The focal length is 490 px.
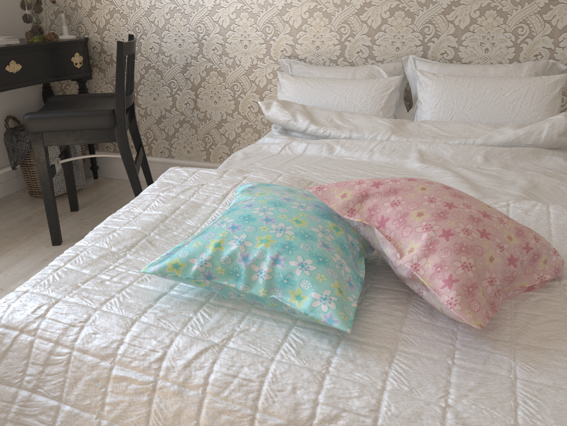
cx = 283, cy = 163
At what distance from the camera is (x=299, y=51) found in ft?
7.70

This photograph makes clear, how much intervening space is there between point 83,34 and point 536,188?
2.40 metres

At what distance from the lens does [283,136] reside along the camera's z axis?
1851 mm

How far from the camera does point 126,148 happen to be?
6.74ft

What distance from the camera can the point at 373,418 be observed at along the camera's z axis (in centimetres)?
63

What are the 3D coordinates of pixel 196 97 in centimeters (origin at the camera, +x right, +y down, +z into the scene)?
(-46, -35, 261)

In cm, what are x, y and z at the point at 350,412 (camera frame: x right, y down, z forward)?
(9, 33, 64)

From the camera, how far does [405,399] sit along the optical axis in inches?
25.3

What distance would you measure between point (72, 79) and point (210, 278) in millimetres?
2280

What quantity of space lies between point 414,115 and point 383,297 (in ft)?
4.30

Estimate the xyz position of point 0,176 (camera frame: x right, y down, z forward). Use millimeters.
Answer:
(-1537, 67, 2652)

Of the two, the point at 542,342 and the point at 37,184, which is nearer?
the point at 542,342

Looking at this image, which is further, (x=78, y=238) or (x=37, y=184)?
(x=37, y=184)

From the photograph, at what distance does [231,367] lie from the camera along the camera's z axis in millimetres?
714

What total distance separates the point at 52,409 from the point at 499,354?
70 cm

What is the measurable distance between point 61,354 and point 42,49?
78.0 inches

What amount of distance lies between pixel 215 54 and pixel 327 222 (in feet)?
5.90

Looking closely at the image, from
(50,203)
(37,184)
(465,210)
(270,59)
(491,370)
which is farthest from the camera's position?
(37,184)

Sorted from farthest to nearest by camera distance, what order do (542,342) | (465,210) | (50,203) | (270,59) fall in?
1. (270,59)
2. (50,203)
3. (465,210)
4. (542,342)

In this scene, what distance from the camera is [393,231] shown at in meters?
0.83

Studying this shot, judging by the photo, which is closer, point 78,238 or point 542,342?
point 542,342

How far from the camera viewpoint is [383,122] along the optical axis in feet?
5.95

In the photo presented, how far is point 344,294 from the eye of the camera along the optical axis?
0.77 meters
